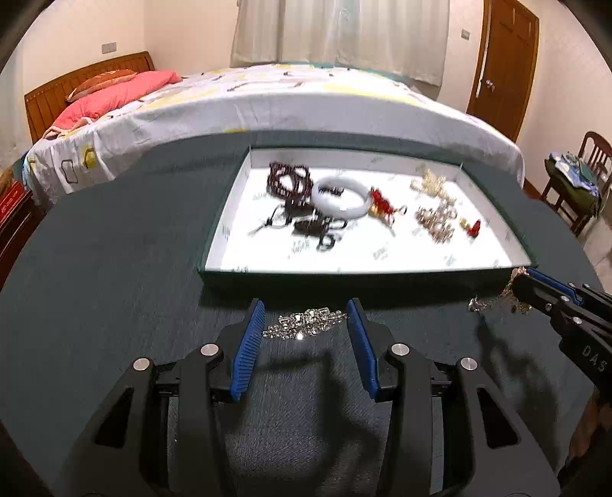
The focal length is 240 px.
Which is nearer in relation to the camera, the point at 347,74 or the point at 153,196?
the point at 153,196

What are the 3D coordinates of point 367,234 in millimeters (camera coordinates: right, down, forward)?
(60, -13, 227)

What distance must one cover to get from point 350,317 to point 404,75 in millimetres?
1991

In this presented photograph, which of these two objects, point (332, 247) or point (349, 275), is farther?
point (332, 247)

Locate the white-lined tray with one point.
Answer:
[493, 264]

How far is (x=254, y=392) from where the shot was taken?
126 mm

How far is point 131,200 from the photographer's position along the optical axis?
10.28 inches

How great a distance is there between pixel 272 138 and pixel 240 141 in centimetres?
6.7

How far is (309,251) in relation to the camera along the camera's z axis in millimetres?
208

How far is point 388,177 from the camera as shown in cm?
30.9

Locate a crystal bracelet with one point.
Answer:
[306, 322]

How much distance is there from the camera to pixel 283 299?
17.2cm

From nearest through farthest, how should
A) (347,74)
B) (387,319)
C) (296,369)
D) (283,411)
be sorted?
(283,411), (296,369), (387,319), (347,74)

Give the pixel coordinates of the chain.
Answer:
[508,294]

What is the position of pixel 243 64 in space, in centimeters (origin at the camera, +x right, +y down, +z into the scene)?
(-48.7, -142.5, 137.7)

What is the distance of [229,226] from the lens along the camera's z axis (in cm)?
22.0

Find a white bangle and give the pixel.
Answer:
(339, 197)

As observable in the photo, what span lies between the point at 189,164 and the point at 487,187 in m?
0.558

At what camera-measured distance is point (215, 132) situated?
1.585 feet

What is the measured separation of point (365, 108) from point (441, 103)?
1.791 meters

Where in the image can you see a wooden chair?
(581, 224)

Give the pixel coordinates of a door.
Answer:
(505, 65)

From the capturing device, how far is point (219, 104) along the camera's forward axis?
458mm
